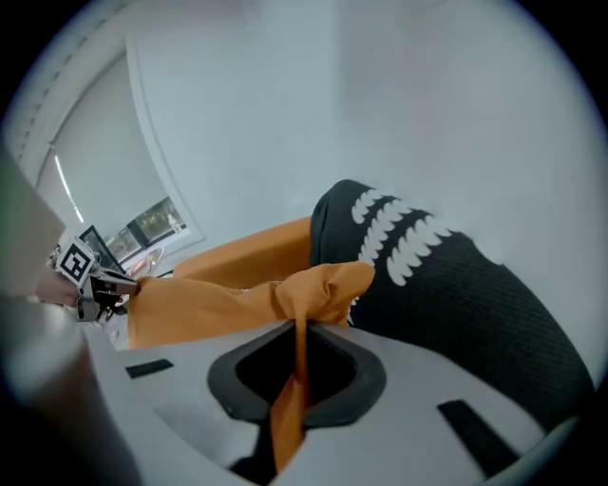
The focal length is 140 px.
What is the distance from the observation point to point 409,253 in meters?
0.182

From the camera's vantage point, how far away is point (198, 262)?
428mm

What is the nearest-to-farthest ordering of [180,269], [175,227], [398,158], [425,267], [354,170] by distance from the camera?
[425,267]
[398,158]
[354,170]
[180,269]
[175,227]

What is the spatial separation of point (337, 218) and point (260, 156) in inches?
39.20

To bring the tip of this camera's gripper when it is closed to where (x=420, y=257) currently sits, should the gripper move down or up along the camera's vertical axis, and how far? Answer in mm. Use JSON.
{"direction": "up", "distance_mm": 42}

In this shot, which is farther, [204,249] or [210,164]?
[204,249]

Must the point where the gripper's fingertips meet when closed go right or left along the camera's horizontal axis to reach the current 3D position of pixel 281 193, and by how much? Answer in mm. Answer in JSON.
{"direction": "left", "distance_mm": 172}

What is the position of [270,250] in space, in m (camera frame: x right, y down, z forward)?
(-0.102, 0.002, 0.451)

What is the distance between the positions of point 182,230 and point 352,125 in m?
1.729

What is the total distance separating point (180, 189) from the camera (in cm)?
93.0

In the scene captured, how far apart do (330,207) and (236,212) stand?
106.8 cm

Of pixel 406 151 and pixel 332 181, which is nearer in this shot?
pixel 406 151

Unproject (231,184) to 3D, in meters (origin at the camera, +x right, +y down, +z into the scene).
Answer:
(-0.572, -0.525, 1.038)

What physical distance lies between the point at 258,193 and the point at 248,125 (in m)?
0.532

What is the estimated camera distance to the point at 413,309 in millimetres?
165

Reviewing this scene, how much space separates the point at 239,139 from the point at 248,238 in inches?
35.91

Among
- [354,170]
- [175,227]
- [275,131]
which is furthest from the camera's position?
[175,227]

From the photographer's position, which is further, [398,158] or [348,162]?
[348,162]

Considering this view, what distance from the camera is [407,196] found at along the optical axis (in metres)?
0.208

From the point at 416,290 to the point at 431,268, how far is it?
0.123 ft

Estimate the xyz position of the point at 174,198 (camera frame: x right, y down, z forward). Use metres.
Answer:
(-1.090, -0.433, 0.952)

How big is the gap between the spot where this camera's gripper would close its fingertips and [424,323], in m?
0.183

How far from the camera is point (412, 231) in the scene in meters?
0.184

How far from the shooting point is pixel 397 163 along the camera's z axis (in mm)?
200

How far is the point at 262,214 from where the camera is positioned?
126.7cm

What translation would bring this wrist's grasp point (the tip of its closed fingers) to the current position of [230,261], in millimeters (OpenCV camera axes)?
(-224, -14, 329)

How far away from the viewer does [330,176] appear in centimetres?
47.4
